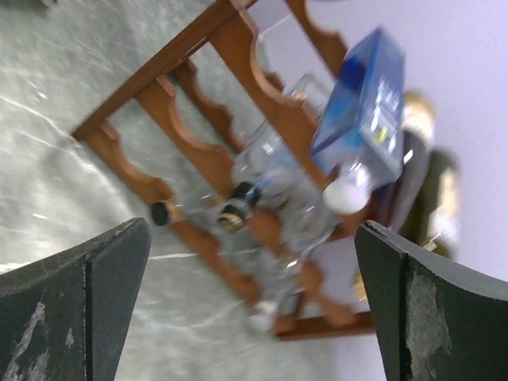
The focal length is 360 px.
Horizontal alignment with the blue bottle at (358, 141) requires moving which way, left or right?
right
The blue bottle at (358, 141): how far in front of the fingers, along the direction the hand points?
12.3 centimetres
